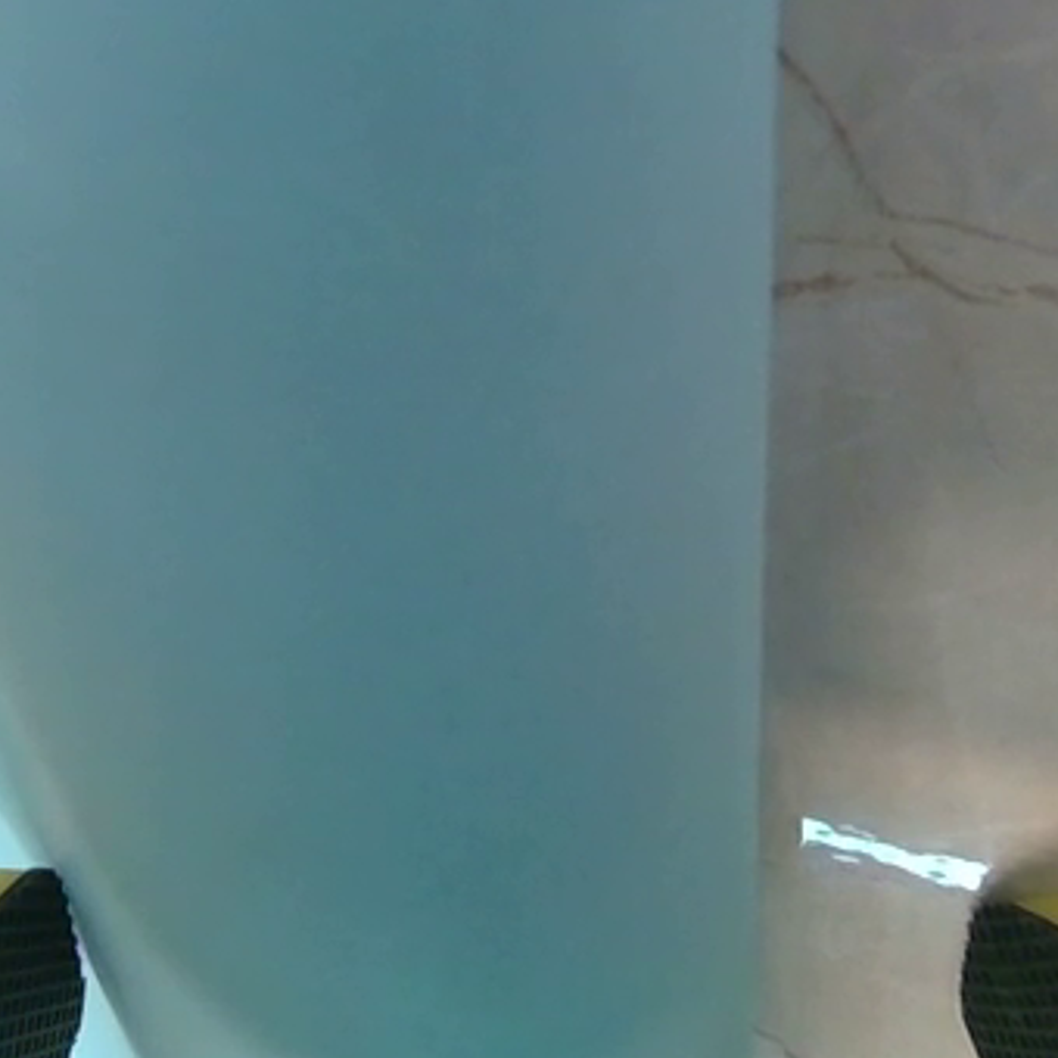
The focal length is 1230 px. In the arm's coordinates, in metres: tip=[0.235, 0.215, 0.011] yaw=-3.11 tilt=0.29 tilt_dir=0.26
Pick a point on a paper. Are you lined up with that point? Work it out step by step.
Paper: pixel (259, 406)
Spot straight below the gripper: (542, 923)
Offset right in the image ≈ -0.018 m
Offset up in the image ≈ 0.043 m
Image right, in the arm's axes = (cos(yaw), sin(yaw)) = (cos(-3.11), sin(-3.11)) = (-1.000, -0.032)
Image up, in the arm's axes = (-sin(yaw), cos(yaw)) = (0.032, -1.000)
Move = offset right × image right + offset up × image up = -0.018 × (-1.000, -0.032) + 0.043 × (0.032, -1.000) = (0.019, -0.042) m
Goal = tip + move = (0.235, 0.215) + (0.019, -0.042) = (0.254, 0.173) m
Distance to move = √(0.019² + (-0.042)²) = 0.046 m
Lined up (within 0.02 m)? 0.046 ≥ 0.02, so no
